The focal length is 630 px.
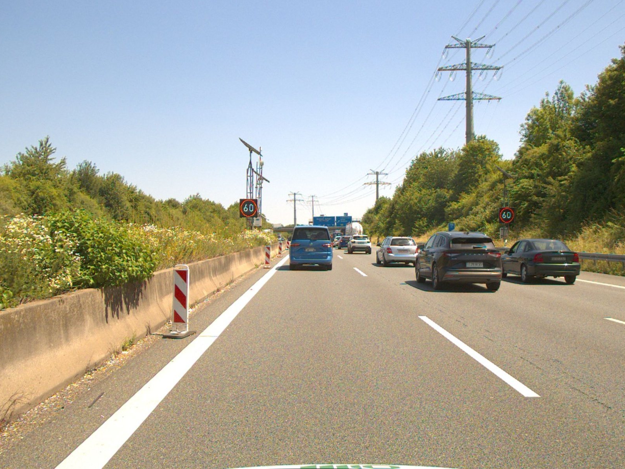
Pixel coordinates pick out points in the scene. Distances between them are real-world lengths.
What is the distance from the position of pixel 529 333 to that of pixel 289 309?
4.90m

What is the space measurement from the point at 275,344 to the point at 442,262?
9579 mm

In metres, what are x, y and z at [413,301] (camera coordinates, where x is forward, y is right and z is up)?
(14.47, 2.32, -1.46)

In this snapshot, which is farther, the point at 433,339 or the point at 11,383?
the point at 433,339

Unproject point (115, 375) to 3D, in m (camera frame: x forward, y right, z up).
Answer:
(6.80, -2.12, -1.45)

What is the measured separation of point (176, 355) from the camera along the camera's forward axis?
7977 mm

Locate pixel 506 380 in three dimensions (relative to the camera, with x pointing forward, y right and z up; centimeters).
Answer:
(662, 204, -146)

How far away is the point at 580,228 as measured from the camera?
4044 cm

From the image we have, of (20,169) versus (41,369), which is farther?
(20,169)

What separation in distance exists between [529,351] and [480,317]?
323 centimetres

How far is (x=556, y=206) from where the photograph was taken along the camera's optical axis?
43.9 meters

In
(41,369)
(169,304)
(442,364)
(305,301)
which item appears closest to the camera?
(41,369)

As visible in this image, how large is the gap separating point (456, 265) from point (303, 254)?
427 inches

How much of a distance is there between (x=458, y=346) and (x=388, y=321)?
252 centimetres

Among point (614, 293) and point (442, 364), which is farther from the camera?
point (614, 293)

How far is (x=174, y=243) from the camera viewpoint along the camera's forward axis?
14.6 metres

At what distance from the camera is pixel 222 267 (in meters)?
18.9

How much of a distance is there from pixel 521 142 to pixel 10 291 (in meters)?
66.1

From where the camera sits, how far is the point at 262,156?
4177 cm

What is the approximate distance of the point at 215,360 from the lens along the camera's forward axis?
765 centimetres

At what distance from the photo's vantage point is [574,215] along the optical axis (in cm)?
4180

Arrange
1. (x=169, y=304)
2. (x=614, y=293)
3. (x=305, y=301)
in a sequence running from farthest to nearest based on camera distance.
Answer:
1. (x=614, y=293)
2. (x=305, y=301)
3. (x=169, y=304)

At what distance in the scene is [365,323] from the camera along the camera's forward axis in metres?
10.7
